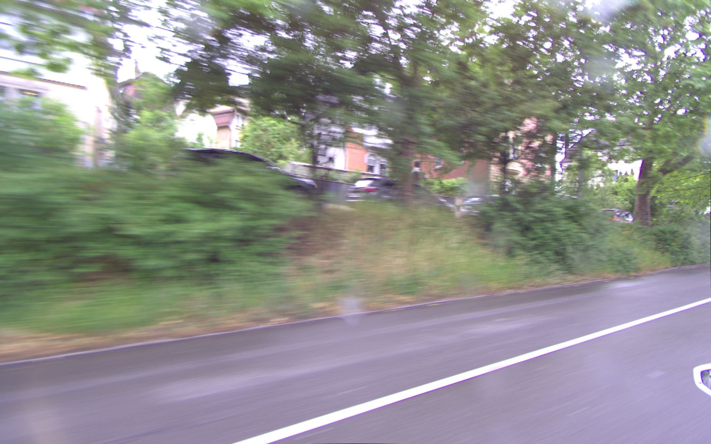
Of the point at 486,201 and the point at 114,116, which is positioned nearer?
the point at 114,116

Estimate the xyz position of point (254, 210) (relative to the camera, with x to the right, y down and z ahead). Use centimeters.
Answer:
(-190, -25, 668)

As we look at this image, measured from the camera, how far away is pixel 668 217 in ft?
61.5

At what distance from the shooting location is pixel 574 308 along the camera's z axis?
6.91 metres

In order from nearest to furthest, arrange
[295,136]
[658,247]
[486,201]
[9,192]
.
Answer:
1. [9,192]
2. [295,136]
3. [486,201]
4. [658,247]

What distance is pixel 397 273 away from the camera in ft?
26.7

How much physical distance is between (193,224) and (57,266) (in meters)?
1.91

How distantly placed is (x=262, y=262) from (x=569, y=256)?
32.0ft

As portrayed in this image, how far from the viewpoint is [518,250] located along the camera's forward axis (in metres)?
10.8

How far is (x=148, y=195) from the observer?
22.7 ft

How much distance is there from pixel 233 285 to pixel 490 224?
7.59 meters

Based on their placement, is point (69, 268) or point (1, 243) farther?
point (69, 268)

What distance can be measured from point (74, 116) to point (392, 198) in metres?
15.2

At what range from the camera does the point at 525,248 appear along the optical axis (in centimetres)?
1123

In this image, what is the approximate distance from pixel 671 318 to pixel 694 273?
9258mm

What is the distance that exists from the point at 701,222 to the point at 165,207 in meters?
23.5

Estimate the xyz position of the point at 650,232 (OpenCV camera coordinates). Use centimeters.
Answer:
(1389, 33, 1731)

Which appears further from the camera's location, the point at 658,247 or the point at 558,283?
the point at 658,247

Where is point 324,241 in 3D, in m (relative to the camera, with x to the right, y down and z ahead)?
(-0.82, 0.39, 9.02)

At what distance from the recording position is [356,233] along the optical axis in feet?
32.2

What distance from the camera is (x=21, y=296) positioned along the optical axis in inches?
190

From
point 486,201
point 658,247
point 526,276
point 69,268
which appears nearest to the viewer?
point 69,268

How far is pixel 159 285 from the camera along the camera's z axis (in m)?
5.85
